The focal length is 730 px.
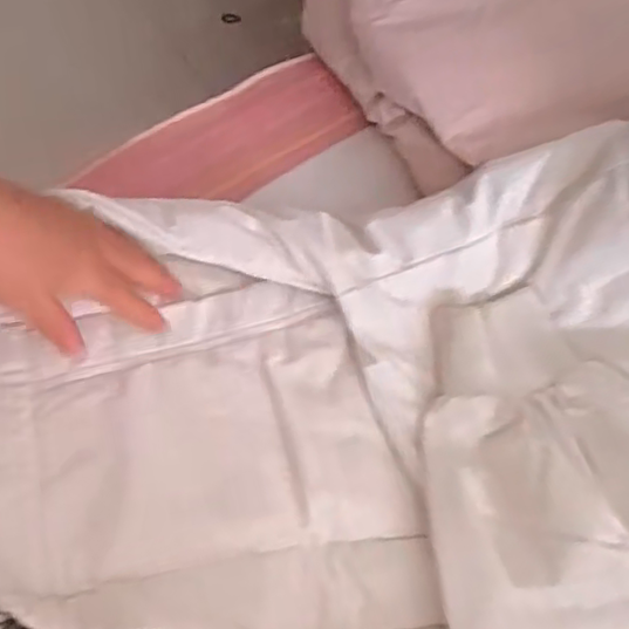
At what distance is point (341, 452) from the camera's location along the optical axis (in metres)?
0.484

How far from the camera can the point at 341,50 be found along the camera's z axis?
1.899 feet

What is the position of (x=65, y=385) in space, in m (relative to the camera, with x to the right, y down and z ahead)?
(-0.163, 0.047, 0.460)

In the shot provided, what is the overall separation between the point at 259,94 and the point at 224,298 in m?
0.201

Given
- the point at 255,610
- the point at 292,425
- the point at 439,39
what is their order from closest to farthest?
the point at 255,610
the point at 292,425
the point at 439,39

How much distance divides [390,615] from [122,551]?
0.538ft

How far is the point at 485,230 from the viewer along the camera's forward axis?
524 millimetres

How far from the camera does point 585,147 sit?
521 mm

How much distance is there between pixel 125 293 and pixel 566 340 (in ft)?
0.985

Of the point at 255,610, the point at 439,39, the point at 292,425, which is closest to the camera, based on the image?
the point at 255,610

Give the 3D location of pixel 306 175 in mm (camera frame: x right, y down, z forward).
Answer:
(-8, -109, 576)

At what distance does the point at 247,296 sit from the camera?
0.512 meters

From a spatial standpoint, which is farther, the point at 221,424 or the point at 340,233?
the point at 340,233

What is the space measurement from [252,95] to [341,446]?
30.4 cm

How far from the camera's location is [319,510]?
0.464 m

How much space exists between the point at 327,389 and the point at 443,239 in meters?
0.131

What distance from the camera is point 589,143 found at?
52.1 cm

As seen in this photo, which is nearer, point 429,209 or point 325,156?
point 429,209

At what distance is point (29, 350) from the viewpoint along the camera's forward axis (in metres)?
0.461

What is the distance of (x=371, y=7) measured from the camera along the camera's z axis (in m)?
0.550

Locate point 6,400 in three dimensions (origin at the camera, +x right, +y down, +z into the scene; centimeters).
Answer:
(-19.8, 5.6, 44.8)

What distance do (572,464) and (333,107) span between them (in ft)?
1.055
